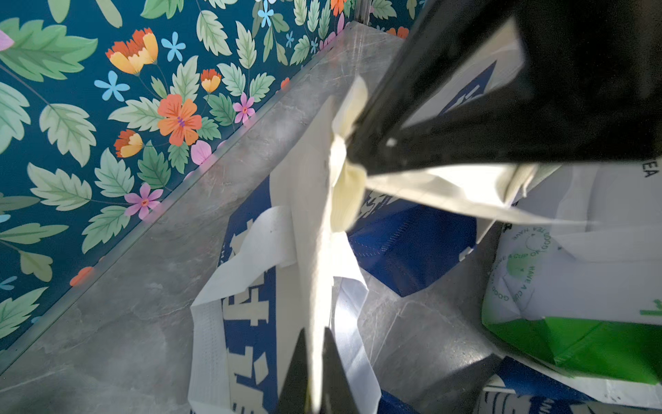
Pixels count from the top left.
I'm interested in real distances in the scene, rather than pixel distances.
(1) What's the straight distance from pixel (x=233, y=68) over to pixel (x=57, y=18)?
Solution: 22.7 centimetres
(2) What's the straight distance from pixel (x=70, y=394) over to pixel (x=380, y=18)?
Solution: 94.0 centimetres
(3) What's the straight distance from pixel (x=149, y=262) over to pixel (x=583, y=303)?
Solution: 51.3 centimetres
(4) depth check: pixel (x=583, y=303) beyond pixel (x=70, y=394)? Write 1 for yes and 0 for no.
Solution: 0
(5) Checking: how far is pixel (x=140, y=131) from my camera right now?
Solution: 33.7 centimetres
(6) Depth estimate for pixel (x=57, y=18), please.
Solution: 22.6 centimetres
